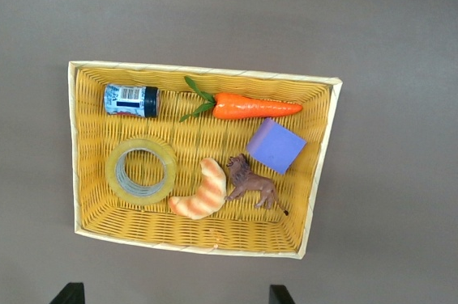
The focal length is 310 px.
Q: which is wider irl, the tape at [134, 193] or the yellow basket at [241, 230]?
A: The yellow basket
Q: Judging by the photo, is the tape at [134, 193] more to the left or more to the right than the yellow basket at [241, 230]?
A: Left
